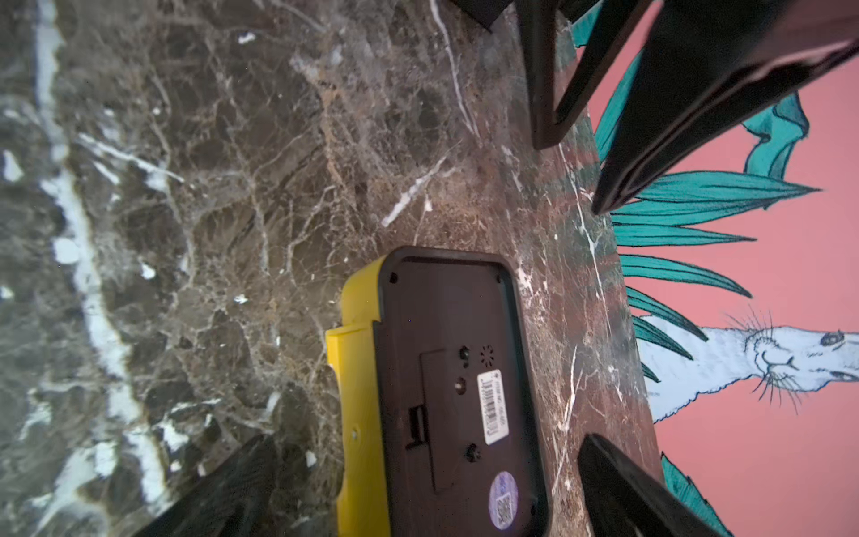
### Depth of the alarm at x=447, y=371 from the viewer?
5.6 inches

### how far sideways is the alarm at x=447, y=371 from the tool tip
0.4 inches right

